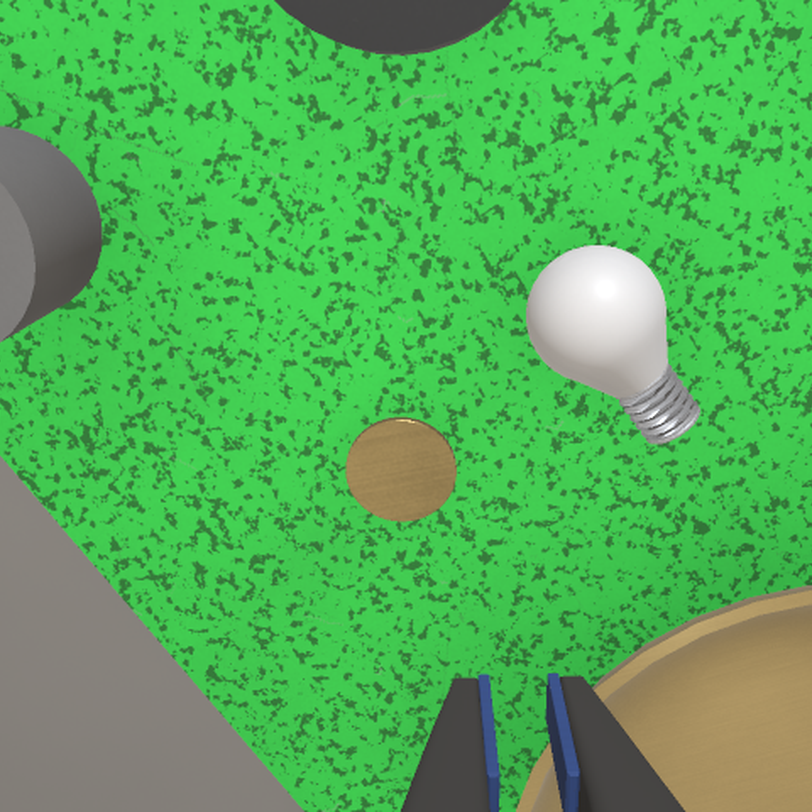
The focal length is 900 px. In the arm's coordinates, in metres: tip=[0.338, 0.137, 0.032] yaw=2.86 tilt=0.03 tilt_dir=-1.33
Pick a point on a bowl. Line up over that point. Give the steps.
Bowl: at (795, 704)
Spot straight below the gripper: (504, 588)
Offset right in the picture ~ 0.065 m
Offset up in the picture ~ -0.028 m
Picture right, in the arm's axes = (cos(yaw), sin(yaw)) = (cos(2.86), sin(2.86)) = (-0.961, 0.278)
Picture up, in the arm's axes = (-sin(yaw), cos(yaw)) = (-0.278, -0.961)
Move = offset right * picture right + offset up * picture up = 0.065 * (-0.961, 0.278) + (-0.028) * (-0.278, -0.961) = (-0.055, 0.045) m
New position = tip + move = (0.338, 0.137) + (-0.055, 0.045) = (0.283, 0.182) m
Distance to move = sqrt((-0.055)**2 + 0.045**2) = 0.071 m
Already lined up (within 0.02 m)? 0.071 >= 0.02, so no
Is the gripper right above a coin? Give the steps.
Coin: at (401, 469)
Spot straight below the gripper: (504, 588)
Offset right in the picture ~ -0.022 m
Offset up in the picture ~ 0.030 m
Picture right, in the arm's axes = (cos(yaw), sin(yaw)) = (cos(2.86), sin(2.86)) = (-0.961, 0.278)
Picture up, in the arm's axes = (-sin(yaw), cos(yaw)) = (-0.278, -0.961)
Move = offset right * picture right + offset up * picture up = -0.022 * (-0.961, 0.278) + 0.030 * (-0.278, -0.961) = (0.013, -0.035) m
New position = tip + move = (0.338, 0.137) + (0.013, -0.035) = (0.351, 0.102) m
Distance to move = sqrt(0.013**2 + (-0.035)**2) = 0.037 m
Lined up (within 0.02 m)? 0.037 >= 0.02, so no
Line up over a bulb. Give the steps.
Bulb: at (611, 335)
Spot straight below the gripper: (504, 588)
Offset right in the picture ~ 0.016 m
Offset up in the picture ~ 0.064 m
Picture right, in the arm's axes = (cos(yaw), sin(yaw)) = (cos(2.86), sin(2.86)) = (-0.961, 0.278)
Picture up, in the arm's axes = (-sin(yaw), cos(yaw)) = (-0.278, -0.961)
Move = offset right * picture right + offset up * picture up = 0.016 * (-0.961, 0.278) + 0.064 * (-0.278, -0.961) = (-0.033, -0.057) m
New position = tip + move = (0.338, 0.137) + (-0.033, -0.057) = (0.305, 0.080) m
Distance to move = sqrt((-0.033)**2 + (-0.057)**2) = 0.066 m
Already lined up (within 0.02 m)? 0.066 >= 0.02, so no
